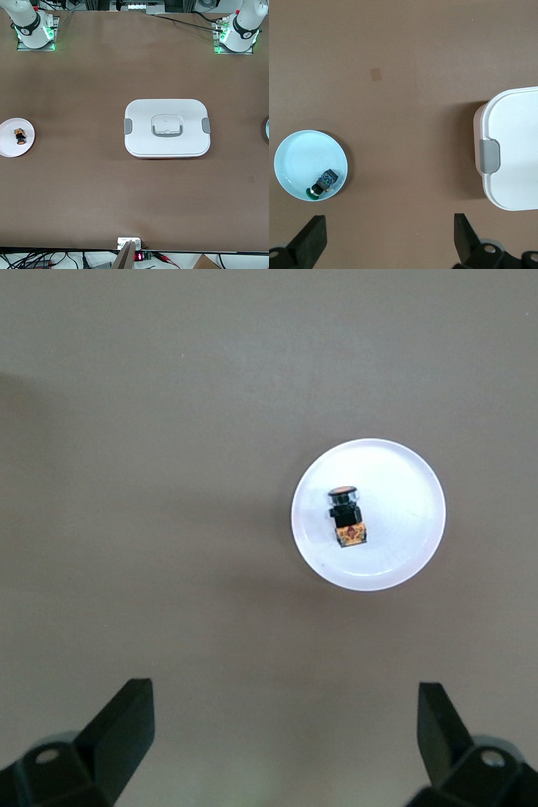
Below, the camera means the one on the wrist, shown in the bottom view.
Fingertips to the orange switch @ 347,512, what's the distance?
A) 37.5 centimeters
B) 23.6 centimeters
Answer: A
Fingertips to the small white plate @ 404,521, what's the distance?
A) 41.6 centimeters
B) 62.6 centimeters
Answer: A
